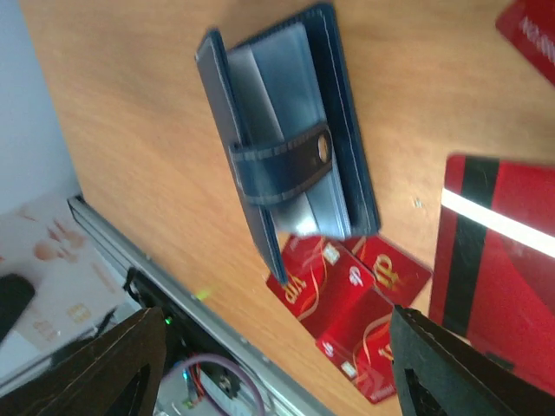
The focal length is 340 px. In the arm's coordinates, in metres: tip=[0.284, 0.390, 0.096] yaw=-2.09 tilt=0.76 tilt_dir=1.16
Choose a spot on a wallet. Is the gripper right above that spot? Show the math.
Wallet: at (278, 88)
Spot straight below the gripper: (410, 214)
Gap right in the picture ≈ -0.065 m
Gap up in the picture ≈ 0.046 m
Picture right, in the arm's axes = (cos(yaw), sin(yaw)) = (cos(-2.09), sin(-2.09)) = (-0.496, -0.868)
Picture up, in the arm's axes = (-sin(yaw), cos(yaw)) = (0.868, -0.496)
Move = gap right * picture right + gap up * picture up = -0.065 * (-0.496, -0.868) + 0.046 * (0.868, -0.496) = (0.072, 0.034) m
Goal = tip + move = (0.284, 0.390) + (0.072, 0.034) = (0.356, 0.424) m
Length of the move = sqrt(0.072^2 + 0.034^2) = 0.080 m
Lined up (within 0.02 m)? 0.080 >= 0.02, so no
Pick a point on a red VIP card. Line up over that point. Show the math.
Red VIP card: at (526, 23)
Spot straight below the gripper: (410, 214)
Gap right in the picture ≈ 0.021 m
Gap up in the picture ≈ 0.074 m
Picture right, in the arm's axes = (cos(yaw), sin(yaw)) = (cos(-2.09), sin(-2.09)) = (-0.496, -0.868)
Picture up, in the arm's axes = (-sin(yaw), cos(yaw)) = (0.868, -0.496)
Move = gap right * picture right + gap up * picture up = 0.021 * (-0.496, -0.868) + 0.074 * (0.868, -0.496) = (0.054, -0.055) m
Goal = tip + move = (0.284, 0.390) + (0.054, -0.055) = (0.338, 0.335) m
Length of the move = sqrt(0.054^2 + (-0.055)^2) = 0.077 m
Lined up before moving (within 0.02 m)? 0.077 >= 0.02, so no
